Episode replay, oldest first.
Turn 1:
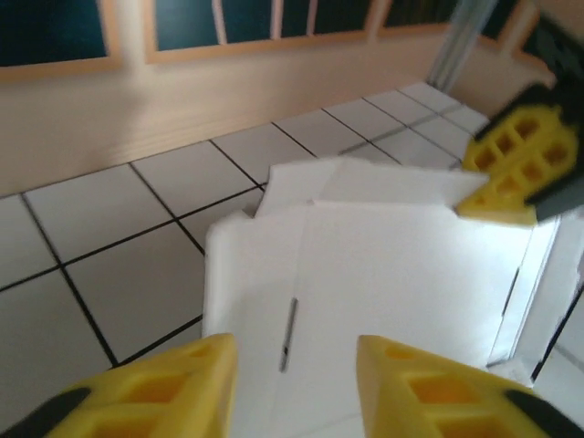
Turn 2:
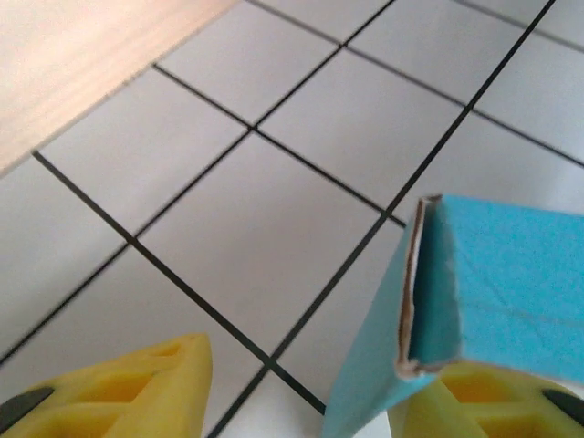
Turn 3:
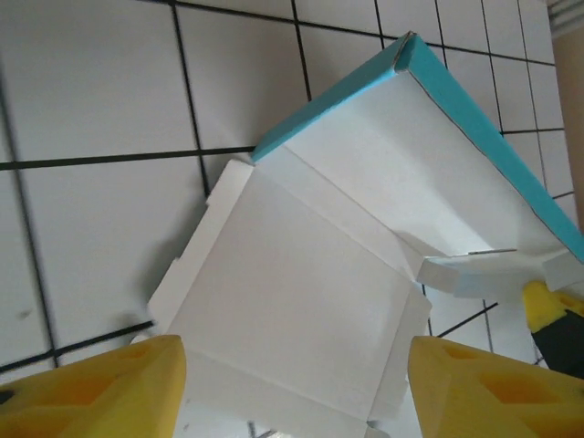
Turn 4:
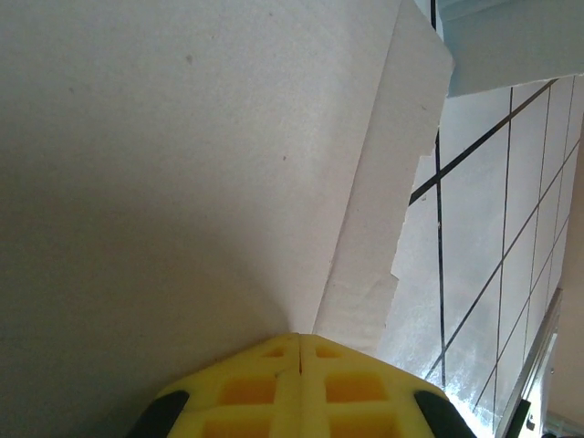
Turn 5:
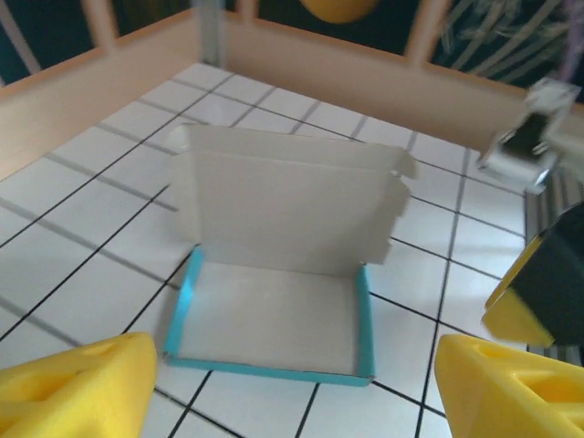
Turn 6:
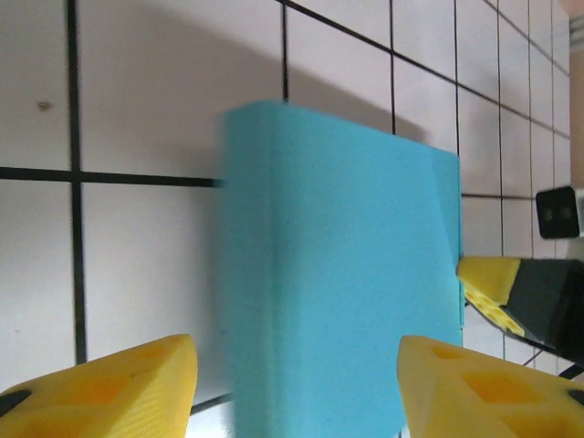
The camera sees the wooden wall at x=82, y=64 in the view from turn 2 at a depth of 22.0cm.
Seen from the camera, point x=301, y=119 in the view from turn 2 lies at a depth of 23.4cm.
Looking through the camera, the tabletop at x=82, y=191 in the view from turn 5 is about 49.9cm away.
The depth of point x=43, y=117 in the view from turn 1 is 29.8cm.
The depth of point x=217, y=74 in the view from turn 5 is 77.1cm.
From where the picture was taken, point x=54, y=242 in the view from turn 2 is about 19.8cm away.
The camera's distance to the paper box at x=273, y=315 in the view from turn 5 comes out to 40.1cm.
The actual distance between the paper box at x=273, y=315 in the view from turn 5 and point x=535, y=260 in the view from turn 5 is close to 27.3cm.
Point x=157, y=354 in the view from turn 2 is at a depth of 7.9cm.
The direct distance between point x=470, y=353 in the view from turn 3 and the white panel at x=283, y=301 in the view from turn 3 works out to 19.6cm.
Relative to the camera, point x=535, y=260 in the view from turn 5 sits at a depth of 18.5cm.
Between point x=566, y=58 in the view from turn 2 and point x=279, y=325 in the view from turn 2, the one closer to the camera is point x=279, y=325 in the view from turn 2.
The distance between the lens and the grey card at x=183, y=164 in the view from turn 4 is 6.8cm.
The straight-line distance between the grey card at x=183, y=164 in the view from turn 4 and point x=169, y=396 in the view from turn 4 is 4.2cm.
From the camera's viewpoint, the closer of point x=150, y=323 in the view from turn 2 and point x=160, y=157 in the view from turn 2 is point x=150, y=323 in the view from turn 2.
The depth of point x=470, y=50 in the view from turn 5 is 61.0cm.
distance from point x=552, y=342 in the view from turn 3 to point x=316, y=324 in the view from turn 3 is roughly 18.2cm
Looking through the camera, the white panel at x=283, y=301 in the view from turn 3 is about 26.7cm away.
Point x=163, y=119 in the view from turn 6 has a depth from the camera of 15.0cm.
